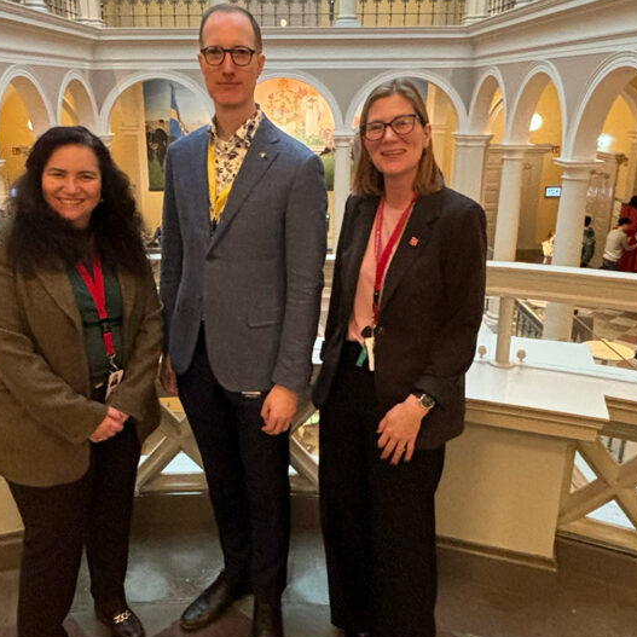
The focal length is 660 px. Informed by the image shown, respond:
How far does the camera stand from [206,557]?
2.72 metres

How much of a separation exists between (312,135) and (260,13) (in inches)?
168

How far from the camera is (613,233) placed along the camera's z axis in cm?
1220

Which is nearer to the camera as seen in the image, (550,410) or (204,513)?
(550,410)

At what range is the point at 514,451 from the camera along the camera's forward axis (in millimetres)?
2498

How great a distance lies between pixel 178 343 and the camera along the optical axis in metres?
2.11

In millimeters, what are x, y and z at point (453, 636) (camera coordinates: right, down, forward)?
(468, 1109, 2418)

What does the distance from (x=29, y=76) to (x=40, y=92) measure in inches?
20.3

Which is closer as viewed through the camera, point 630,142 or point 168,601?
point 168,601

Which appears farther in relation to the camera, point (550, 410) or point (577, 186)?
point (577, 186)

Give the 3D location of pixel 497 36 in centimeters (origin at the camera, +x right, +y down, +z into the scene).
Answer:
(344, -545, 1283)

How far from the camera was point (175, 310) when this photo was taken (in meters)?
2.09

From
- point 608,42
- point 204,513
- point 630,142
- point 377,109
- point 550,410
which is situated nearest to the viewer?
point 377,109

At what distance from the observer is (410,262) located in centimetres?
187

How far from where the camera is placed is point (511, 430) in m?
2.47

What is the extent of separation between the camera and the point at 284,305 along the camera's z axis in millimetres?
1990

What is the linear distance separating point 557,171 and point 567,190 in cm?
974

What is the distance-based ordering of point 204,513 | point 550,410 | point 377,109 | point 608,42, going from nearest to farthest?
1. point 377,109
2. point 550,410
3. point 204,513
4. point 608,42

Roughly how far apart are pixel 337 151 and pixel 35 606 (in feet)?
46.2

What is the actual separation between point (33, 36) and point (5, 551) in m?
11.1

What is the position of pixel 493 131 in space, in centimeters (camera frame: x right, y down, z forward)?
(542, -584, 2078)

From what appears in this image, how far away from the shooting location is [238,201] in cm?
192

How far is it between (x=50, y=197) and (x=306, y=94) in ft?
58.6
